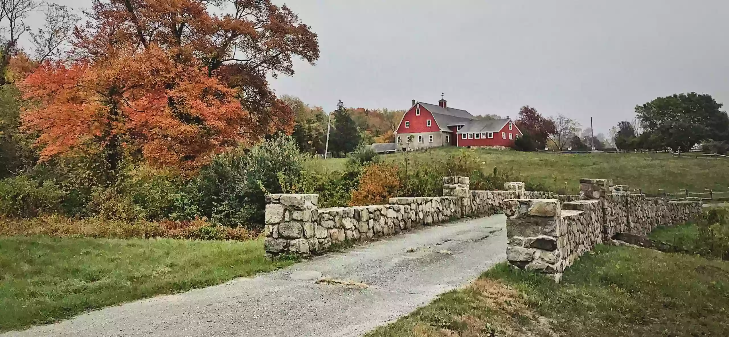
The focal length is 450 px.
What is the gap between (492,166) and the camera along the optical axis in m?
24.3

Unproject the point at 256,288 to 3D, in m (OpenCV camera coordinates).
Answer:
(-1.24, 1.38, 5.18)

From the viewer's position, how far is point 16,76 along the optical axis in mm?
17078

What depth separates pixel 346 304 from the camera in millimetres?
4586

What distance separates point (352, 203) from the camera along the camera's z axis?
1193 centimetres

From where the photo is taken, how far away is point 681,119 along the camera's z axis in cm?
3491

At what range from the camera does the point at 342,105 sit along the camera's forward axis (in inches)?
1620

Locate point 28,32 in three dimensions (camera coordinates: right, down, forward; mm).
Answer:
(-13108, -5320, 17594)

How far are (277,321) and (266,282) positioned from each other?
1473 millimetres

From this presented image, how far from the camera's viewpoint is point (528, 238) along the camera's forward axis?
5.83 m

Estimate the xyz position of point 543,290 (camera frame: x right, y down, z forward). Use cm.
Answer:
(207, 141, 522)

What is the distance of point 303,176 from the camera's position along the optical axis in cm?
1180

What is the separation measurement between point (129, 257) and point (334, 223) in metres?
3.19

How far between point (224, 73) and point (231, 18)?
216 cm

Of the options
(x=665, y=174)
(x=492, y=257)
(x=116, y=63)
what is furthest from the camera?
(x=665, y=174)

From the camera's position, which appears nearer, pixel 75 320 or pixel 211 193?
pixel 75 320

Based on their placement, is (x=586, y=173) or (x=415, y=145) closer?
(x=586, y=173)

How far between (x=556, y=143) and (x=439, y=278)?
5564cm

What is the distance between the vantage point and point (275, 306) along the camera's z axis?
14.8 ft

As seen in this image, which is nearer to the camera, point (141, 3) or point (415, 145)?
point (141, 3)

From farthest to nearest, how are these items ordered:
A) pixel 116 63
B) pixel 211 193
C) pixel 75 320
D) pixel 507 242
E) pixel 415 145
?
1. pixel 415 145
2. pixel 116 63
3. pixel 211 193
4. pixel 507 242
5. pixel 75 320

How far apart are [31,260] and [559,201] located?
7.45 metres

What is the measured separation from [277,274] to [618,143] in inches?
1681
